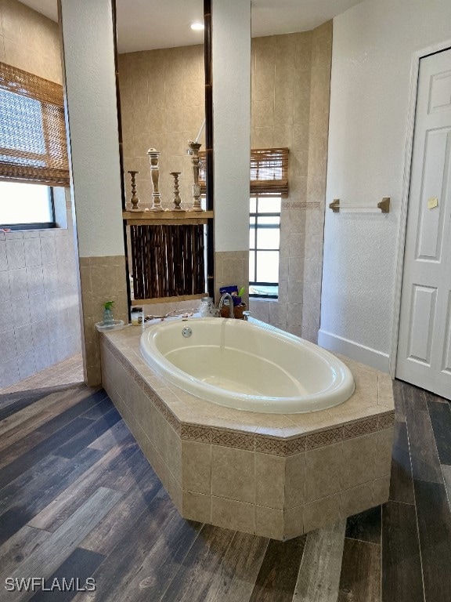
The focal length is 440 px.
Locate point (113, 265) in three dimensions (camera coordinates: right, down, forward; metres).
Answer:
(-0.79, -0.25, 3.08)

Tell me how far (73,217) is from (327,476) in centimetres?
225

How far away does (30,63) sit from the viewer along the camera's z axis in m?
3.49

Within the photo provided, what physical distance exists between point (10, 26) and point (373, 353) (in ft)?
12.1

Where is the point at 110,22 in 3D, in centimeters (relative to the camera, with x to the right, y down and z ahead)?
(-74, -180, 282)

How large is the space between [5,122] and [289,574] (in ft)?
11.3

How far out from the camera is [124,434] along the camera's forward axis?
2.47 m

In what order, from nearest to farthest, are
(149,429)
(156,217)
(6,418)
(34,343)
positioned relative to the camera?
(149,429) < (6,418) < (156,217) < (34,343)

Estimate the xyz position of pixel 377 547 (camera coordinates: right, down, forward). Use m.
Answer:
(0.58, 0.95, 1.68)

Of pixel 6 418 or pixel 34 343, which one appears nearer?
pixel 6 418

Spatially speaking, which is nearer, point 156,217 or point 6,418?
point 6,418

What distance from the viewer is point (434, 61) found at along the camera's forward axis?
2.80m

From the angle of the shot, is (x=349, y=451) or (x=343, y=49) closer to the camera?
(x=349, y=451)

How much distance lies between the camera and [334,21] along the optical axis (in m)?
3.51

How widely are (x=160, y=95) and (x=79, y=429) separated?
307 centimetres

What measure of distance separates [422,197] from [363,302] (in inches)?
36.5

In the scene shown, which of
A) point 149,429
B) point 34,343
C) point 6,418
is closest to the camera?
point 149,429

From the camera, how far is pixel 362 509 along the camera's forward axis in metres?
1.87

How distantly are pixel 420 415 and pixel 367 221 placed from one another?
1499 mm

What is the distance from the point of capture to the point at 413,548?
5.52 feet

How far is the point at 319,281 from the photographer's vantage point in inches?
157

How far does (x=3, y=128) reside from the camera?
3.27 meters

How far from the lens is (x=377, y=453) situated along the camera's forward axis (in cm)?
183
